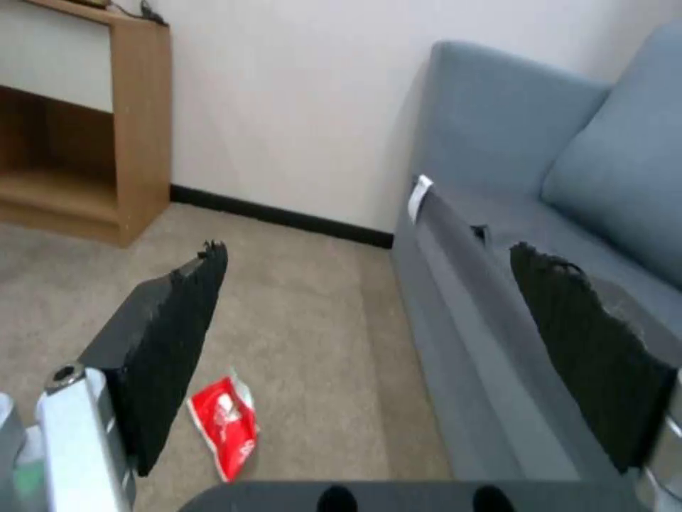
Is the point at (365, 436) or the point at (506, 412) the nearer one?
Answer: point at (506, 412)
Let me check the distance from the point at (506, 412) to the point at (577, 128). Answer in centimeters.
Answer: 86.2
Depth reading at the point at (109, 375)? Answer in centimeters.
Answer: 7.1
